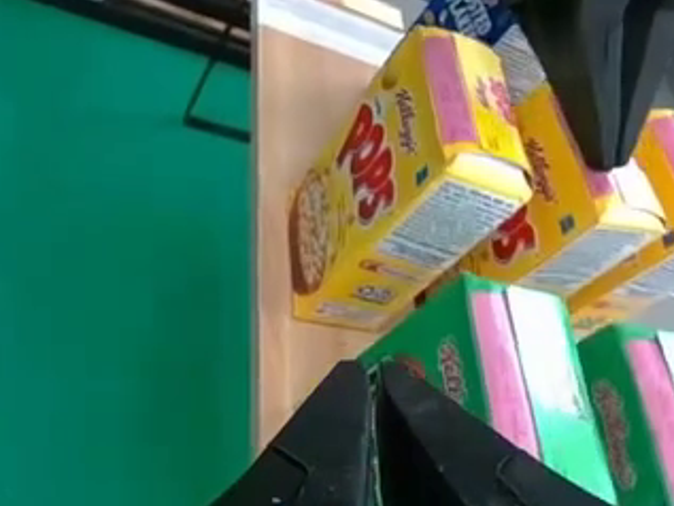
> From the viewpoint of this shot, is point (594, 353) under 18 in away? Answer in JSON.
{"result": true}
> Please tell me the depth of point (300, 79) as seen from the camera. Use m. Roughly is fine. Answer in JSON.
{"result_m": 0.42}
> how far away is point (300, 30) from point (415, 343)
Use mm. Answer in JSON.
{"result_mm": 277}
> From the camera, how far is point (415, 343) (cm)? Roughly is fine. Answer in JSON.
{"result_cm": 23}
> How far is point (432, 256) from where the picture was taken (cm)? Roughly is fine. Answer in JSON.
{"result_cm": 28}
